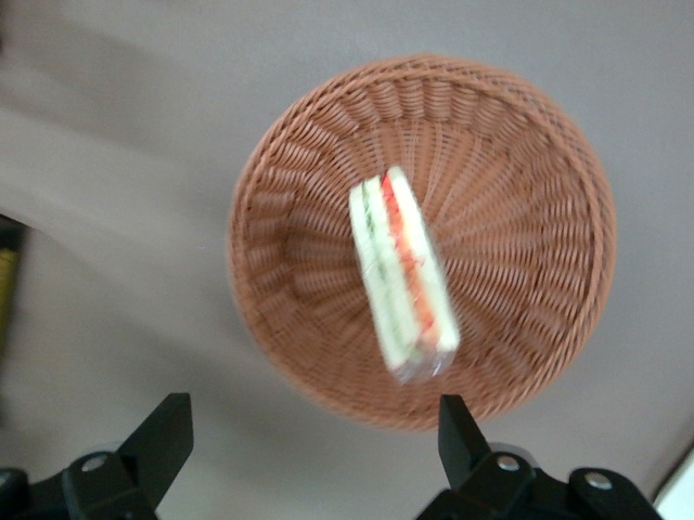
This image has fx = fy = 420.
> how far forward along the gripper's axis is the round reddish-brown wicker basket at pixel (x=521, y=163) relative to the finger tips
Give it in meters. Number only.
0.185
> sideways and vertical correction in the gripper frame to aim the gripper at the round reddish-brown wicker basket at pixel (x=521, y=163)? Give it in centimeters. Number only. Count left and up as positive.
(-14.8, 10.4)
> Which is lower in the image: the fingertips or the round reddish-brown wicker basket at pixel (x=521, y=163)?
the fingertips
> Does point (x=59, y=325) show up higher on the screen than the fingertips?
yes
